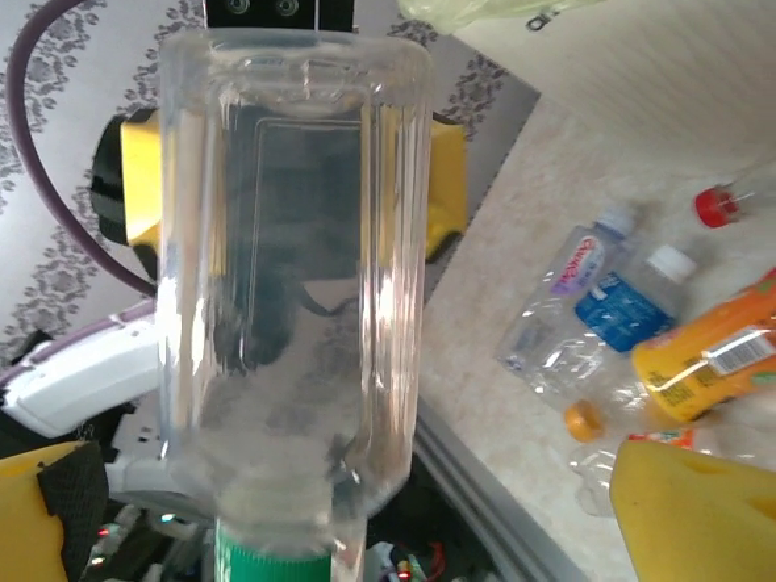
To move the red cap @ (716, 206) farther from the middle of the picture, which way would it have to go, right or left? right
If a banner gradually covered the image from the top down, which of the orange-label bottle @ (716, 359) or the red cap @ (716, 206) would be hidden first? the red cap
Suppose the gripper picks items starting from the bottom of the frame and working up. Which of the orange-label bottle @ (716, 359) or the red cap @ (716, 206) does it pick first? the orange-label bottle
